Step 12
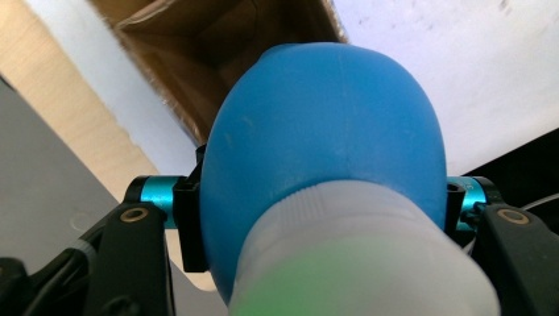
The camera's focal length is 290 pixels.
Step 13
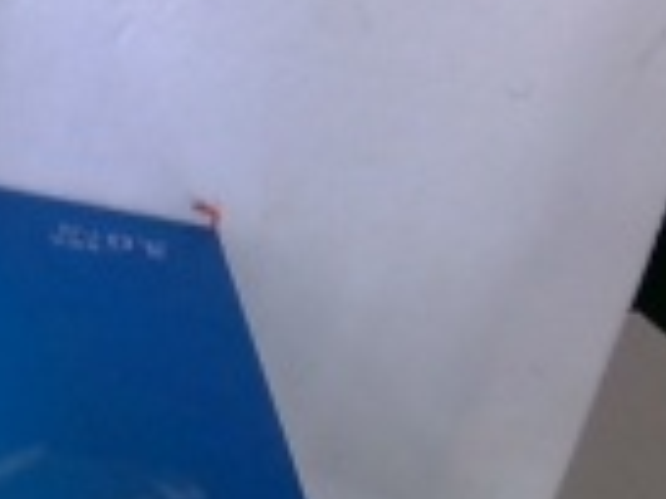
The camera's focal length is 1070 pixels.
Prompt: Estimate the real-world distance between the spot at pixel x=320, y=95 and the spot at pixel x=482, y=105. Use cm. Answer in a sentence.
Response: The spot at pixel x=482, y=105 lies at a distance from the spot at pixel x=320, y=95 of about 5.1 centimeters.

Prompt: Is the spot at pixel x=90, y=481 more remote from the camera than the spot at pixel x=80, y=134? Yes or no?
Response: No

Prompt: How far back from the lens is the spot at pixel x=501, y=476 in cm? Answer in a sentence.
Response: The estimated depth of the spot at pixel x=501, y=476 from the camera is 39.1 centimeters.

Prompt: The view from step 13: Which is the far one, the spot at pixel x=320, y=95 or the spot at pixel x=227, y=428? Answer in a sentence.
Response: As for the spot at pixel x=320, y=95 and the spot at pixel x=227, y=428, the farther away is the spot at pixel x=320, y=95.

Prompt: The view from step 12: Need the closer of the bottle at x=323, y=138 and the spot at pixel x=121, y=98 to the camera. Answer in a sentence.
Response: The bottle at x=323, y=138 and the spot at pixel x=121, y=98 differ in depth, and the closer of them is the bottle at x=323, y=138.

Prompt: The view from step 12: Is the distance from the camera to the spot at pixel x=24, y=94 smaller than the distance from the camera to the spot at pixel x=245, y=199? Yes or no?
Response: No

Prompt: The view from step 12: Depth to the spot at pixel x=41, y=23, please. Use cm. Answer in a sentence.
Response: From the lens, the spot at pixel x=41, y=23 is about 28.9 centimeters away.

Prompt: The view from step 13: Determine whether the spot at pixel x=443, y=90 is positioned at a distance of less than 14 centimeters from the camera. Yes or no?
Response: No

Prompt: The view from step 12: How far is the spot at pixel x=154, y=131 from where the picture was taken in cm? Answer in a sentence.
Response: The spot at pixel x=154, y=131 is at a depth of 32.7 centimeters.

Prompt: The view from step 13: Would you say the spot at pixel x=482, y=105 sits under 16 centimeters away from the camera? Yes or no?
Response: No

